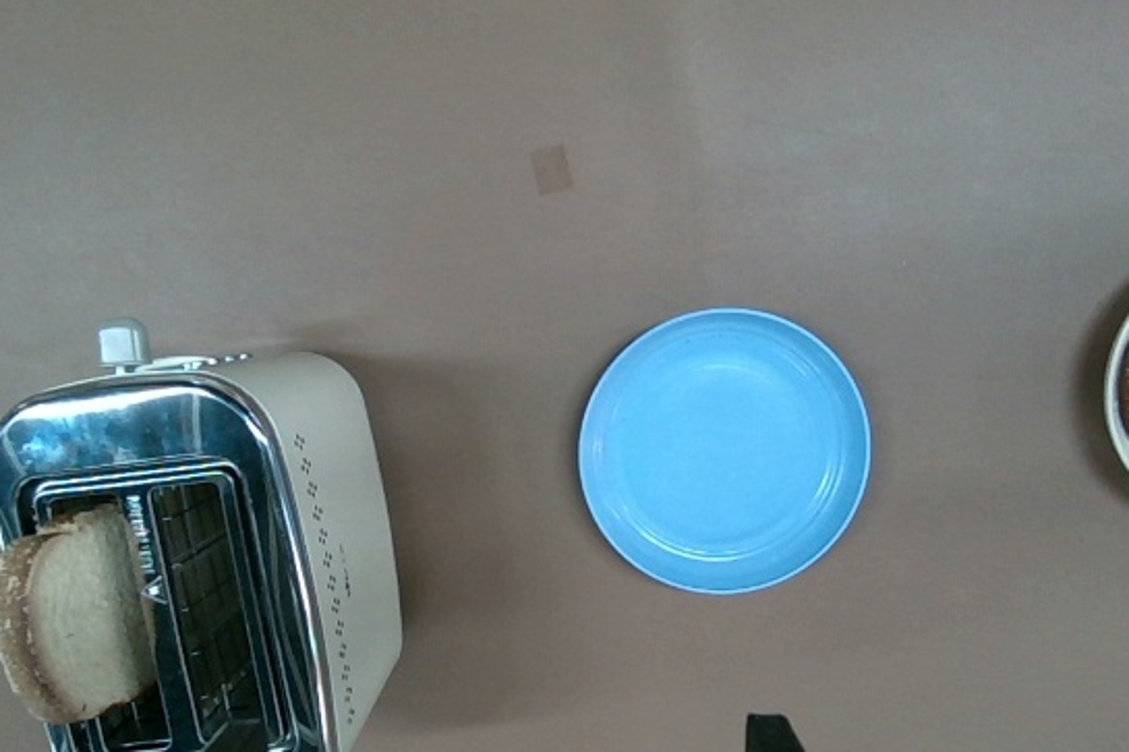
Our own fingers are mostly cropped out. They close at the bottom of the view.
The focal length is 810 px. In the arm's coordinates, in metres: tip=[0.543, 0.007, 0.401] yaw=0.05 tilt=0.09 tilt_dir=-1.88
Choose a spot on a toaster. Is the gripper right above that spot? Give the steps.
Toaster: at (342, 525)
Spot straight below the gripper: (568, 415)
Error right in the image ≈ -0.128 m
Error up in the image ≈ -0.045 m
Image right, in the arm's axes = (cos(yaw), sin(yaw)) = (cos(0.05), sin(0.05)) = (0.999, 0.050)
Image up, in the arm's axes = (-sin(yaw), cos(yaw)) = (-0.050, 0.999)
Move = error right × image right + error up × image up = -0.128 × (0.999, 0.050) + (-0.045) × (-0.050, 0.999) = (-0.126, -0.051) m
Target = tip + move = (0.543, 0.007) + (-0.126, -0.051) = (0.417, -0.044) m
Length of the move = √((-0.126)² + (-0.051)²) = 0.136 m
Lined up (within 0.02 m)? 0.136 ≥ 0.02, so no
